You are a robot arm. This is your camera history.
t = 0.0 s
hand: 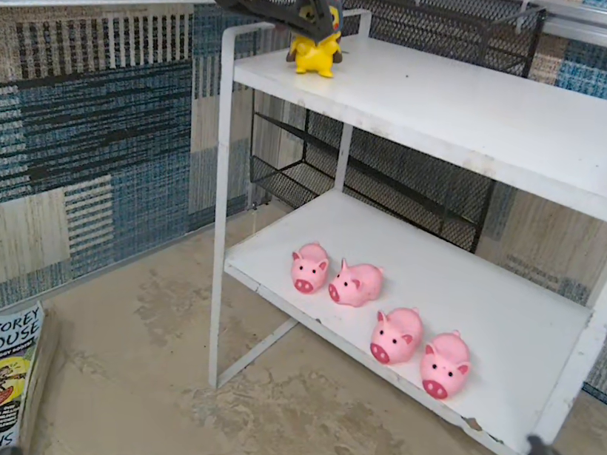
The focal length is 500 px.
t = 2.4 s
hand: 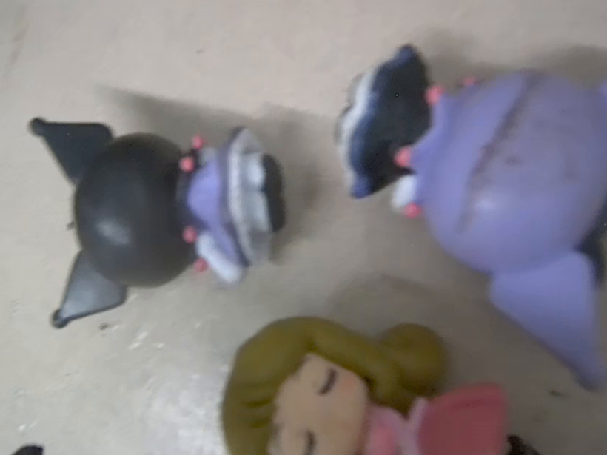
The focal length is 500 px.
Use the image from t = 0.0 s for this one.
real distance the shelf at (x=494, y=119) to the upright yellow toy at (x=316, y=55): 130 mm
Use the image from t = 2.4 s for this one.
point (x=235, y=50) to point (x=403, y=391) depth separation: 38 mm
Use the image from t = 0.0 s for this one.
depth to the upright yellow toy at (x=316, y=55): 364 mm
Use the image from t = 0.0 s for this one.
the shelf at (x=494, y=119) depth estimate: 336 mm
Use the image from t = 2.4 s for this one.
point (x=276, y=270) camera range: 137 mm
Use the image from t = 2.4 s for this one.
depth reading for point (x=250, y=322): 138 mm
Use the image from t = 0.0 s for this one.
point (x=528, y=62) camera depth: 542 mm
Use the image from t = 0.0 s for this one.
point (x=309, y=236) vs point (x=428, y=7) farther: point (x=428, y=7)
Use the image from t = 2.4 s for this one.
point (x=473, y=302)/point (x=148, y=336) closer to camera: point (x=473, y=302)
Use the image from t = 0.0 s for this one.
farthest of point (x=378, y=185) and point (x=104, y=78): point (x=378, y=185)
